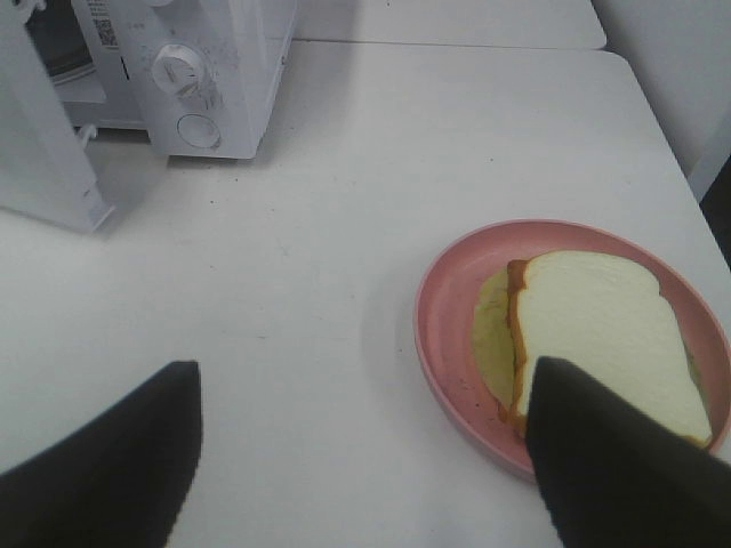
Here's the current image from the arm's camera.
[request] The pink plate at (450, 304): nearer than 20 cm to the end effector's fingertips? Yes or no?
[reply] No.
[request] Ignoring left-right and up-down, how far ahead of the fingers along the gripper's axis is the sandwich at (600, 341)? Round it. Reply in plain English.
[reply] 20 cm forward.
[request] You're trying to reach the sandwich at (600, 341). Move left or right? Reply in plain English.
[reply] I'm going with right.
